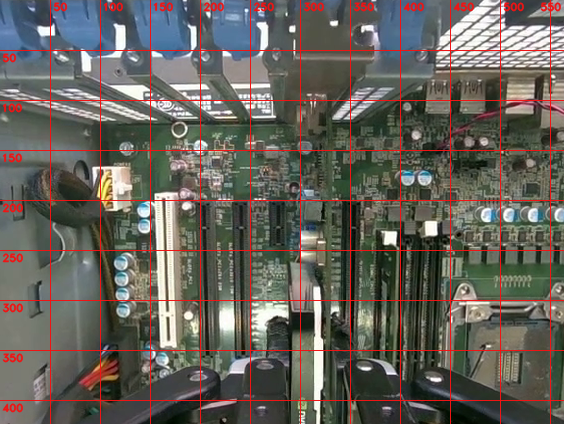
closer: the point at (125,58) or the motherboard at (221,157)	the point at (125,58)
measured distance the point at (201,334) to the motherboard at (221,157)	103 millimeters
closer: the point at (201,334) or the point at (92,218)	the point at (92,218)
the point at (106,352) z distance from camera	207 millimeters
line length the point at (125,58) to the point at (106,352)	159 millimeters
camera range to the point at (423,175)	215 millimeters
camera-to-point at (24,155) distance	163 millimeters
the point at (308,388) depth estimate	126 millimeters
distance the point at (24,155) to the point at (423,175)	191 millimeters
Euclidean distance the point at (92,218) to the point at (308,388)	120 millimeters
